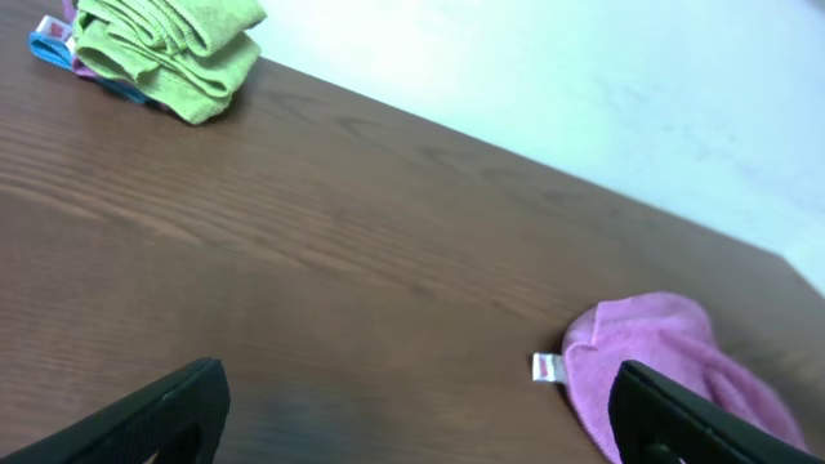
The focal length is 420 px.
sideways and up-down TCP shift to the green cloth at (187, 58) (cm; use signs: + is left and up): 19, 5
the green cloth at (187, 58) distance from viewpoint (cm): 35
